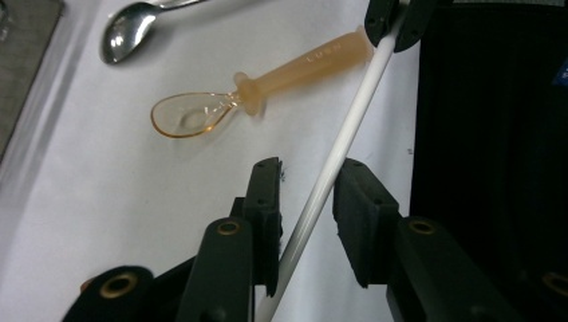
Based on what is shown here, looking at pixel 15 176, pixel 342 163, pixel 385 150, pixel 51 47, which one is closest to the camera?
pixel 342 163

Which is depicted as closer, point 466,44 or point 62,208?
point 62,208

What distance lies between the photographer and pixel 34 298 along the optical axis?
15.9 centimetres

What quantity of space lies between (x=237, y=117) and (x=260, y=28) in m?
0.062

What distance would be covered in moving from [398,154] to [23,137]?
0.757 feet

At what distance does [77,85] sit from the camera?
0.191 m

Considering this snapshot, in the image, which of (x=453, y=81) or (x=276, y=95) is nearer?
(x=276, y=95)

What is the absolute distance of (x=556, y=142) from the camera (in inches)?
7.19

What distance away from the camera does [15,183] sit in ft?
0.582

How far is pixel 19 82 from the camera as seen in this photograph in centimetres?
18.2

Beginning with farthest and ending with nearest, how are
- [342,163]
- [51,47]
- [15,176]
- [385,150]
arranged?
1. [51,47]
2. [15,176]
3. [385,150]
4. [342,163]

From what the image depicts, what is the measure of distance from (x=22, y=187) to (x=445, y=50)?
29.8cm

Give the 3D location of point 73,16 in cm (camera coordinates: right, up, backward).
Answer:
(-15.0, 10.3, -20.6)

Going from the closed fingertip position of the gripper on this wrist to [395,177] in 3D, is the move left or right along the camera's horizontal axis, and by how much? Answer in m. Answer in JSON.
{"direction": "right", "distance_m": 0.050}

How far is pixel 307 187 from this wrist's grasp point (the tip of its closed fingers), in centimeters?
4.5

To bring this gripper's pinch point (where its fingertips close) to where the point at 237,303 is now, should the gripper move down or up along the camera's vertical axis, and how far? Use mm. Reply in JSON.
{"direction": "down", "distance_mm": 17}

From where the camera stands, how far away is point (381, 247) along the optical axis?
73 mm

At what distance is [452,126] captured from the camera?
0.201m

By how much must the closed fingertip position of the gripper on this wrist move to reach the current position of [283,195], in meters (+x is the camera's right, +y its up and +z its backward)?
(-0.010, -0.011, -0.045)

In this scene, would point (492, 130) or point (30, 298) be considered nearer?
point (30, 298)

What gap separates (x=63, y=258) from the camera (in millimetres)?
163

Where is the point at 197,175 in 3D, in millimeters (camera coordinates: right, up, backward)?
(-49, -8, -167)

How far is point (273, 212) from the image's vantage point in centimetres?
7.5

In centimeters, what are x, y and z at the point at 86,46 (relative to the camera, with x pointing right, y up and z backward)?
(-13.6, 7.9, -19.8)

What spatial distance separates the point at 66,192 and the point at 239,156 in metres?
0.107

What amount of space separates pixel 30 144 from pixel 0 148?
1.4 cm

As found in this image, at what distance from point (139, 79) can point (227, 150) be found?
0.078m
